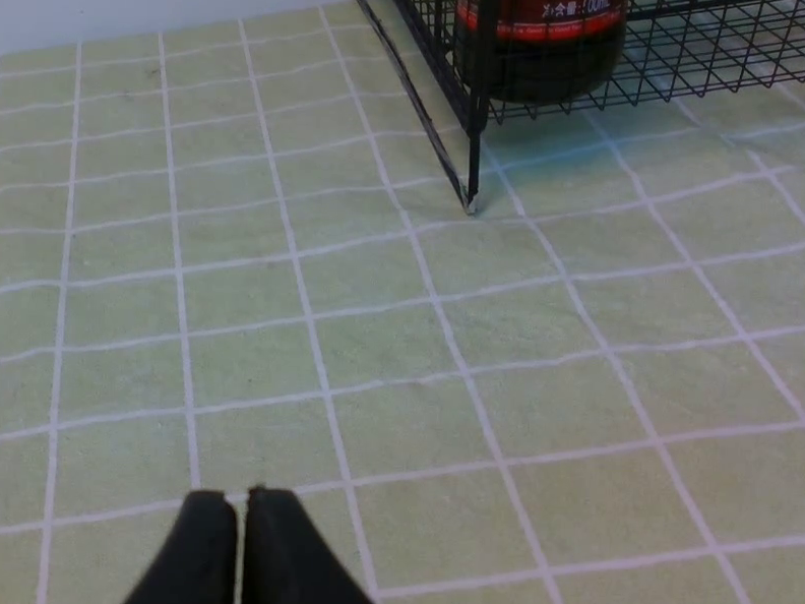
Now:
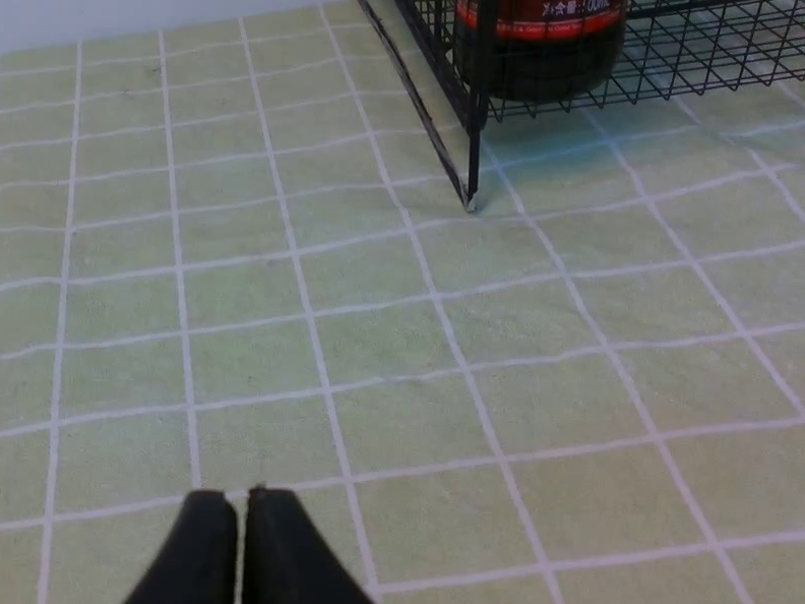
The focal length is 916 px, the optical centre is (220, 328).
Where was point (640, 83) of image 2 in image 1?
[641, 85]
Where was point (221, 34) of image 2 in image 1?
[220, 35]
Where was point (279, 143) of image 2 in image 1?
[278, 145]
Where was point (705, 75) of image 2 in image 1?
[706, 77]
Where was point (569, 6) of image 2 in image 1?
[569, 7]
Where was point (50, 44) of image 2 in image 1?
[49, 45]
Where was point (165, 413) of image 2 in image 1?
[164, 416]
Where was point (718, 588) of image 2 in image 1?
[718, 592]
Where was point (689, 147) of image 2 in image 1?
[690, 149]
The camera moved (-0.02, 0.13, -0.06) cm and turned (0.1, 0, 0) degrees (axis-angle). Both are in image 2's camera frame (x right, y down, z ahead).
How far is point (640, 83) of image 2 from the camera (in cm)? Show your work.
Same point in image 1: (641, 85)
Lens distortion: small
Corrected for the turn = (641, 85) rotated by (-0.1, 0, 0) degrees = (641, 87)
Shift in y = 87 − 83 = 4 px, too small to triangulate
Depth by eye ≈ 44.2 cm
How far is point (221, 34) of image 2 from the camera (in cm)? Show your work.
Same point in image 1: (220, 35)
Lens distortion: small
Corrected for the turn = (220, 35) rotated by (-0.1, 0, 0) degrees = (220, 37)
Shift in y = 37 − 34 = 3 px, too small to triangulate
Depth by eye ≈ 54.7 cm
